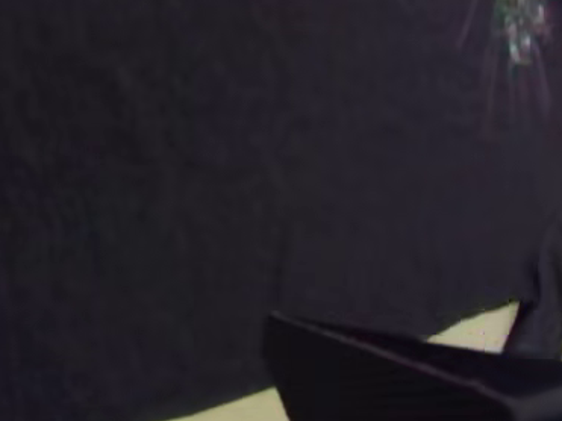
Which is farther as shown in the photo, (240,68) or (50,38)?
(240,68)

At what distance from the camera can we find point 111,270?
0.803ft

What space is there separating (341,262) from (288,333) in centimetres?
22.7

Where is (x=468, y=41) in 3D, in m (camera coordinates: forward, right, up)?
(0.380, 0.156, 0.126)

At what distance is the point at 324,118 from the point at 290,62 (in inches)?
1.55

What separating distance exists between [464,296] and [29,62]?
14.39 inches

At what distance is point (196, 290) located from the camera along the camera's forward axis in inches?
10.72

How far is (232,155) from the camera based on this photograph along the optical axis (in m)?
0.273

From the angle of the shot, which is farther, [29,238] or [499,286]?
[499,286]

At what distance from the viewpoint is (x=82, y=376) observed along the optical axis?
0.802 ft

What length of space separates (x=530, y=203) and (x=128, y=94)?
39.4 cm

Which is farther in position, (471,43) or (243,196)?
(471,43)

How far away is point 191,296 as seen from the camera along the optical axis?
271 millimetres

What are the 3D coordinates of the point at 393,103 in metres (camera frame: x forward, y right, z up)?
(0.336, 0.077, 0.068)

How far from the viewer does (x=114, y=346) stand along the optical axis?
25.2cm

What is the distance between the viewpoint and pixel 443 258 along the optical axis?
39.0 cm

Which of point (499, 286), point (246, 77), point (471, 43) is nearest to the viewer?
point (246, 77)

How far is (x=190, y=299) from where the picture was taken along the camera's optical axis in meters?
0.271

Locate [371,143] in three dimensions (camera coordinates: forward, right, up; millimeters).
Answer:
(329, 59, 41)

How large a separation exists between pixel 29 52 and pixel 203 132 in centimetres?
9.6

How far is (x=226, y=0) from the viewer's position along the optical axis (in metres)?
0.259

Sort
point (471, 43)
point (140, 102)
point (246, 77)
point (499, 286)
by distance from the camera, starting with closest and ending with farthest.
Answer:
point (140, 102)
point (246, 77)
point (471, 43)
point (499, 286)

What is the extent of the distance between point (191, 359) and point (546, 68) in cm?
42.5
